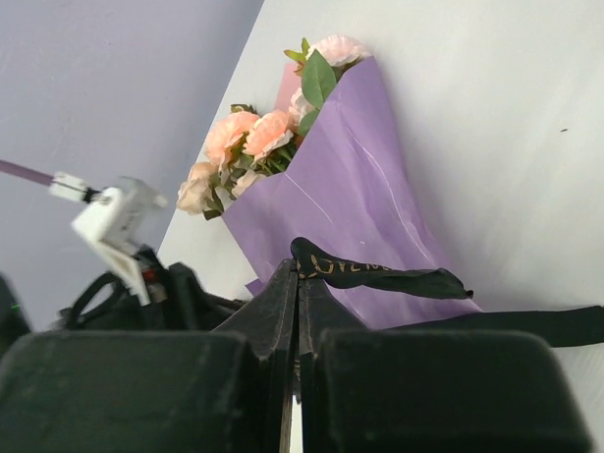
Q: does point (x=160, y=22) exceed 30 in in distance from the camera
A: no
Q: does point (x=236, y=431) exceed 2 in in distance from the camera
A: no
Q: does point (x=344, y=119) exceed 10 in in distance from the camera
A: yes
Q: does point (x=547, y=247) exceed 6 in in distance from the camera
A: yes
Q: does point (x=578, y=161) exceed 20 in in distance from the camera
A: no
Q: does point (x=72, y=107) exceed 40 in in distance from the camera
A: no
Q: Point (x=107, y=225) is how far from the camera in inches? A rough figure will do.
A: 9
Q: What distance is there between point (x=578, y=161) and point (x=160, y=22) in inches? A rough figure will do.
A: 22
